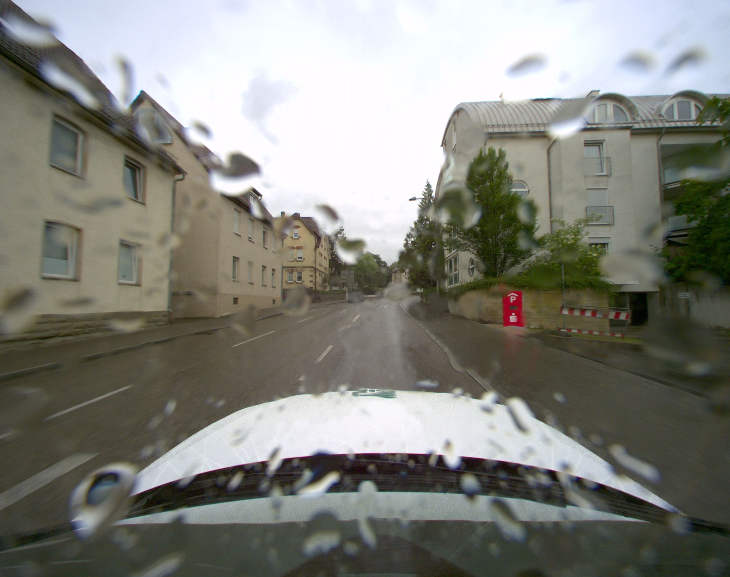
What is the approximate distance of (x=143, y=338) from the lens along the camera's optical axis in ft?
28.1

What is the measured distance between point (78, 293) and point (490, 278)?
589 inches

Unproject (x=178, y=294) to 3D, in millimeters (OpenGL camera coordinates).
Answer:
(-10557, -412, -15074)

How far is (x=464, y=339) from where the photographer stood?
786 centimetres

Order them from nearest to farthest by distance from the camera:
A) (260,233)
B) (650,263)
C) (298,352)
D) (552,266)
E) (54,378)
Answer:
(298,352)
(54,378)
(552,266)
(650,263)
(260,233)

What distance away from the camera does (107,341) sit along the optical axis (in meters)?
8.10

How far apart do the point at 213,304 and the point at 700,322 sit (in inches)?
999

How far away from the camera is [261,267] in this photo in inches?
825

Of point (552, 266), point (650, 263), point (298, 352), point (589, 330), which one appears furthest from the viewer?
point (650, 263)

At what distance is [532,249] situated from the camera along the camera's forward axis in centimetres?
1349

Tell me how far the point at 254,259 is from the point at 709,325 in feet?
85.7

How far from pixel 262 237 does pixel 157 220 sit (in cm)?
1008

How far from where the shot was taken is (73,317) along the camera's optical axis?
8061 mm

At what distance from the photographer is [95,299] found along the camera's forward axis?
8724mm

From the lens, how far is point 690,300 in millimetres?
14191

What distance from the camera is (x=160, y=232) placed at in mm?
11375

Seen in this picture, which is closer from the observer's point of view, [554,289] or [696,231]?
[554,289]

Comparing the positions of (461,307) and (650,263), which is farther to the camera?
(650,263)

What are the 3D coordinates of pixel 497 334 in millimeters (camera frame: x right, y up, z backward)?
(4141, -1523, -8887)

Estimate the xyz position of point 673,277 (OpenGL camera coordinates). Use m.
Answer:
(16.30, 0.47, -14.65)

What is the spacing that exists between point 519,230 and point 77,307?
1684 cm

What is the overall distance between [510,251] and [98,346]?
1555cm

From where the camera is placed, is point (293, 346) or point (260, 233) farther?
point (260, 233)
